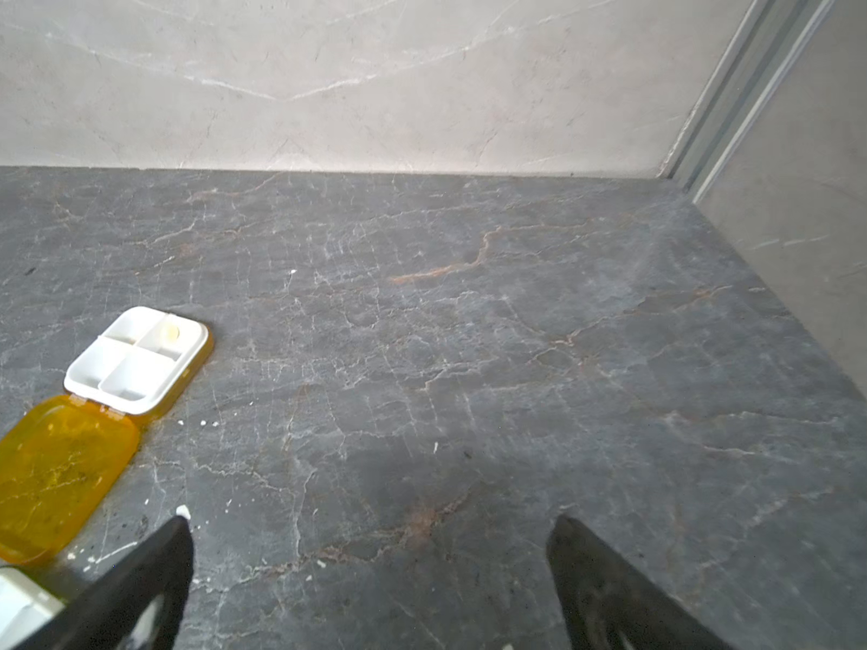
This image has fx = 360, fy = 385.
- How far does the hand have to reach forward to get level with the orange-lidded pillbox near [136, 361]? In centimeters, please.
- 12.6 centimeters
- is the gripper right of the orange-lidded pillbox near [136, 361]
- yes
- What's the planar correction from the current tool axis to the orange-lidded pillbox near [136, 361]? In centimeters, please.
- left by 15.0 centimeters; down by 2.9 centimeters
